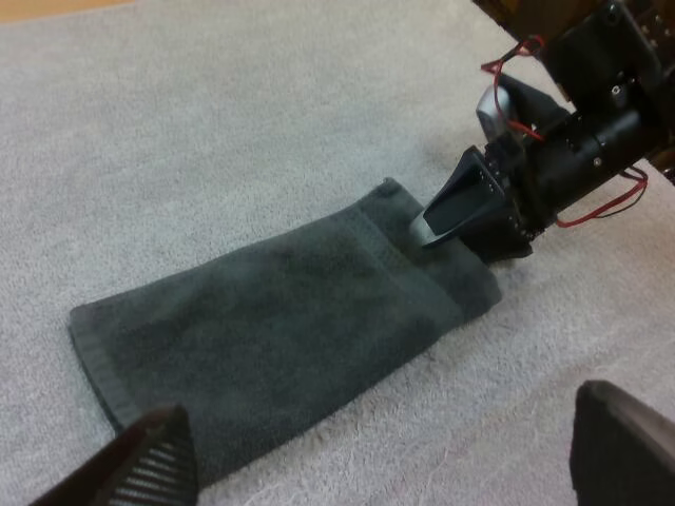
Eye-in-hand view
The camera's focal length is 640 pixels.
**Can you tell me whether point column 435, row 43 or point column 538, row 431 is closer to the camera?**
point column 538, row 431

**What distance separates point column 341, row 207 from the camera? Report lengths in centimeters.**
52.5 centimeters

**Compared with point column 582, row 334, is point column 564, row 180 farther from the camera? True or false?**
false

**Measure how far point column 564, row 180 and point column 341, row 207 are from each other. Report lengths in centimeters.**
17.9 centimeters

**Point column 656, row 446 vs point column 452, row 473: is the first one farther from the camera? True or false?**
false

